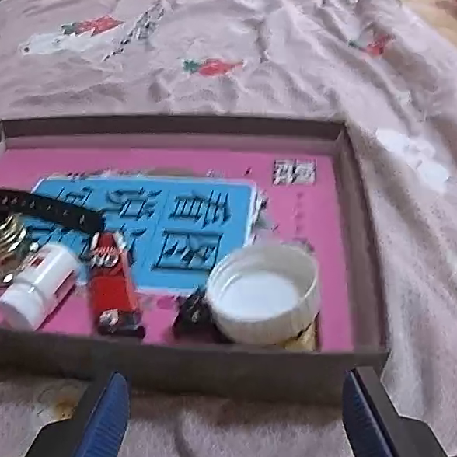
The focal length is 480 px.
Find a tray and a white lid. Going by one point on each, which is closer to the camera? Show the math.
Tray: at (274, 155), depth ≈ 37.0 cm
White lid: at (266, 287), depth ≈ 21.7 cm
Comparison: 21.7 < 37.0
Closer: white lid
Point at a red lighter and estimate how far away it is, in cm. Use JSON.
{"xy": [110, 287], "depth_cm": 24.3}
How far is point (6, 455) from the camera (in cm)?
18.8
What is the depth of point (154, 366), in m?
0.200
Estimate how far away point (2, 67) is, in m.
0.554
